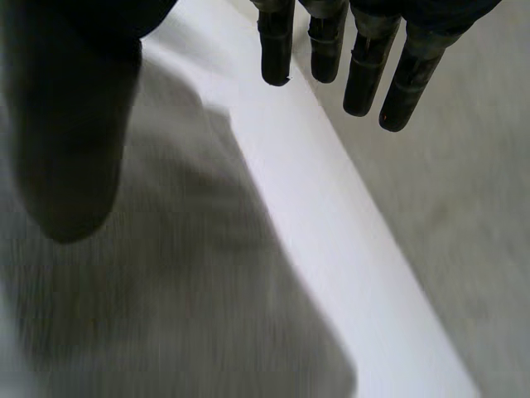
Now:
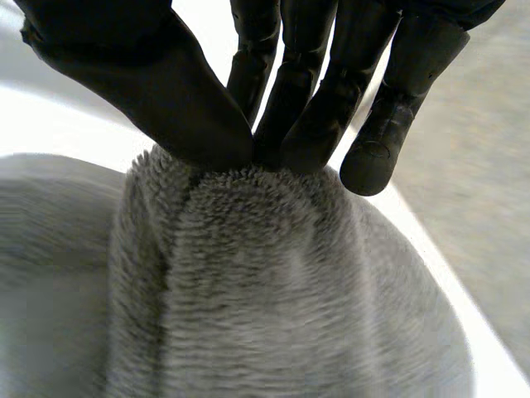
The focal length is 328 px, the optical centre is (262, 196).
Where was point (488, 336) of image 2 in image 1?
[385, 235]
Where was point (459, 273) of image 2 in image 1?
[371, 188]
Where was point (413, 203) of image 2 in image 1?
[340, 128]
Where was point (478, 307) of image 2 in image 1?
[382, 214]
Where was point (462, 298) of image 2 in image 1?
[369, 207]
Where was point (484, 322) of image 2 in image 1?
[384, 225]
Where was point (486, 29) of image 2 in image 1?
out of view
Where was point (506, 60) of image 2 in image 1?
out of view
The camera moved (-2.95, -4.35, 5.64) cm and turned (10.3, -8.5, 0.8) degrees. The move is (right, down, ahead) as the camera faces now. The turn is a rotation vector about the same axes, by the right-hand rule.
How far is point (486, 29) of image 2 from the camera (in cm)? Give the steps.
In image 1: out of view, so can't triangulate
Depth: about 69.2 cm
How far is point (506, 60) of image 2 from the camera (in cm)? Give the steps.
In image 1: out of view, so can't triangulate
Depth: about 64.9 cm
